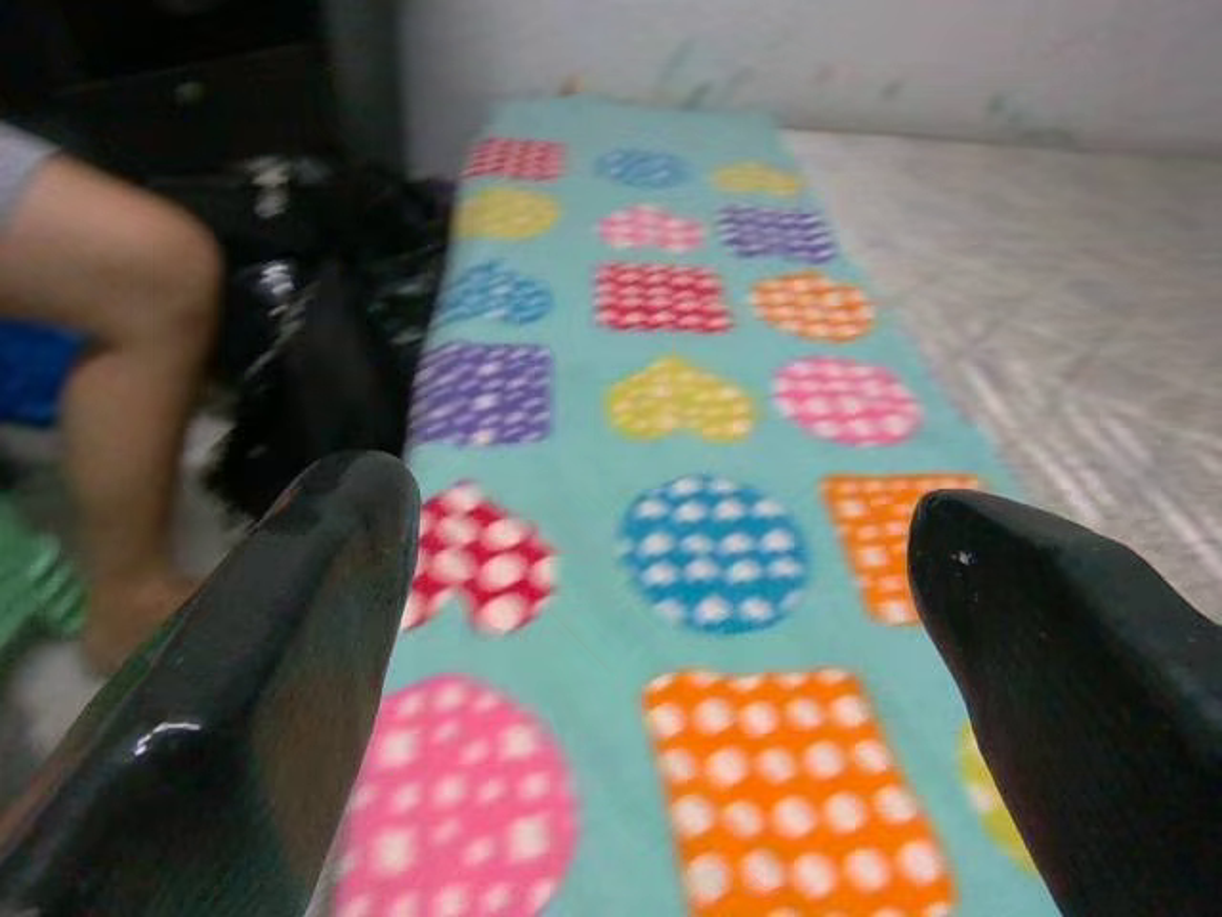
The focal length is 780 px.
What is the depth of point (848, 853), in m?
0.381
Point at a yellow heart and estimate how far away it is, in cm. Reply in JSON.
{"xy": [673, 396], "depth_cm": 66.3}
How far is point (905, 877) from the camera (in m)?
0.374
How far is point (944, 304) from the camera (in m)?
0.843
